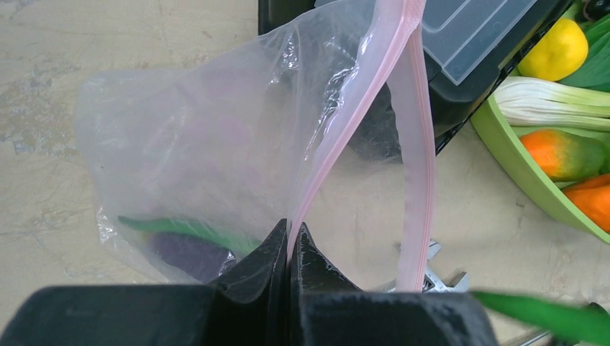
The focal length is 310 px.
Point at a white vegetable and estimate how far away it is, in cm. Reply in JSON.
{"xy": [539, 102], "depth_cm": 38.0}
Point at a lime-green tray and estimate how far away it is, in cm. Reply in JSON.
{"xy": [498, 135], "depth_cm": 35.0}
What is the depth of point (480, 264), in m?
0.395
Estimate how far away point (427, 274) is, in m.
0.375
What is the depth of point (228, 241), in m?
0.346
